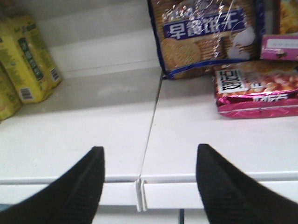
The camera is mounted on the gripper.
Okay so which is closer to the fingers, the pink pack located at [256, 91] or the divider joint located at [142, 193]? Answer: Checking the pink pack located at [256, 91] against the divider joint located at [142, 193], the one nearer my gripper is the divider joint.
gripper-frame offset to the blue biscuit pack located at [207, 38]? Answer: Relative to the jaws and in their own frame, the blue biscuit pack located at [207, 38] is 10.7 centimeters right, 3.6 centimeters up and 32.1 centimeters forward.
